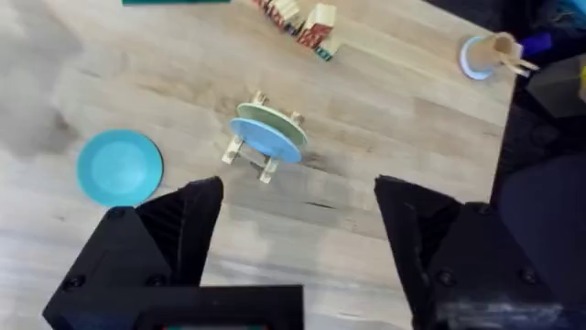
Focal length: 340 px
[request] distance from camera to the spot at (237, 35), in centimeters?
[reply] It's roughly 54.5 centimeters from the lens.
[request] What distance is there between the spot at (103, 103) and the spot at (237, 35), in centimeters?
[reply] They're about 23.0 centimeters apart.
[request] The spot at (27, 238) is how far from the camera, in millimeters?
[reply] Maybe 469 millimeters.
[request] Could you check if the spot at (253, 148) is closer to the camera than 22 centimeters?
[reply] no
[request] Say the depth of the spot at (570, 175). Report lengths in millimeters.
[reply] I'd say 1133 millimeters.
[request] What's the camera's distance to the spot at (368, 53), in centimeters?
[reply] 60.1 centimeters.
